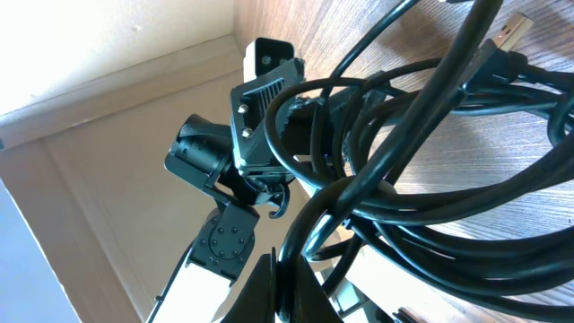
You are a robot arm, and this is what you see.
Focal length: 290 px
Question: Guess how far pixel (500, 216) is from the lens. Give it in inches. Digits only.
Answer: 9.4

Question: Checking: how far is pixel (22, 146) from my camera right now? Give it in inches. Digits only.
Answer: 29.2

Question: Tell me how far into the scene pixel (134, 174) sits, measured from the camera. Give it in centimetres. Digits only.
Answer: 80.3

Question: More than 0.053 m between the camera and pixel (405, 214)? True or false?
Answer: True.

